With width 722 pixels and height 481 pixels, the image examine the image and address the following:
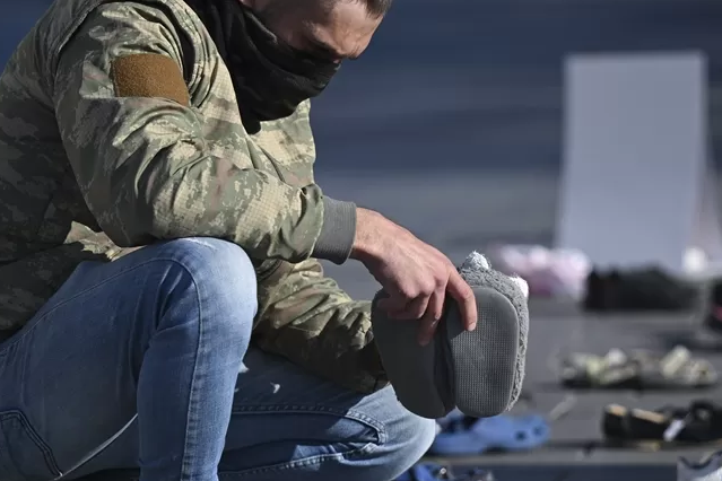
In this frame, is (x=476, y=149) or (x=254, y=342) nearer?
(x=254, y=342)

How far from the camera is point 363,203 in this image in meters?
19.2

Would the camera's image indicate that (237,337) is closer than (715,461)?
Yes

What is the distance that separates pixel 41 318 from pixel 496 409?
2.75ft

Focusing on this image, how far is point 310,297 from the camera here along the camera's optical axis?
8559mm

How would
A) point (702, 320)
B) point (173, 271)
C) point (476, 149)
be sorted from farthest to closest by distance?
point (476, 149) → point (702, 320) → point (173, 271)

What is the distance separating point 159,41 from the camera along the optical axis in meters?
7.60

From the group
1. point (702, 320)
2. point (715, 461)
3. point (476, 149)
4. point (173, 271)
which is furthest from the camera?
point (476, 149)

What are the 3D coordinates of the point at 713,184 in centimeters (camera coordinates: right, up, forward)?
(149, 24, 1851)

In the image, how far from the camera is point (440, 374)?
7.93m

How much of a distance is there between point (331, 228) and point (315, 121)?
1735 centimetres

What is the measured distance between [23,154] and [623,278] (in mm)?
7394

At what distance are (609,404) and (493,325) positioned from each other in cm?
485

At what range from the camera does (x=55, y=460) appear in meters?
8.10

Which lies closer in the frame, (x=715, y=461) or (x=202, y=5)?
(x=202, y=5)

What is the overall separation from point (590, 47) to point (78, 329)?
73.6 feet

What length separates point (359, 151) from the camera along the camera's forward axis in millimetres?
22466

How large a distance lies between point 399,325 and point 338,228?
42 cm

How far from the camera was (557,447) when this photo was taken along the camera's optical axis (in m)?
11.5

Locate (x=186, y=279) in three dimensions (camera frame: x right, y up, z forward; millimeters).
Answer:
(-297, -67, 7505)

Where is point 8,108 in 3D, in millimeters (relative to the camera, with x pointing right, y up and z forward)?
(-640, 239, 8001)

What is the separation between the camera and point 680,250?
16149 millimetres

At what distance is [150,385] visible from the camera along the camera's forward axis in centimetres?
765
